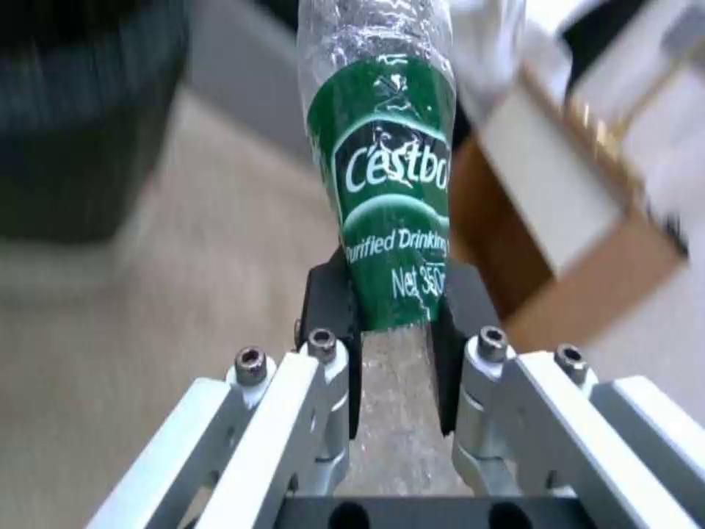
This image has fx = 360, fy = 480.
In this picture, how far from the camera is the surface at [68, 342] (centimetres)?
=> 39.8 centimetres
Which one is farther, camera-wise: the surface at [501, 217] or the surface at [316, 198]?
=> the surface at [501, 217]
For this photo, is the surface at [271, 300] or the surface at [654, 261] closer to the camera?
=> the surface at [271, 300]
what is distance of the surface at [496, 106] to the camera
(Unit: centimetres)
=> 91.0 centimetres
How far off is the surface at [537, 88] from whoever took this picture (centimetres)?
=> 82.0 centimetres
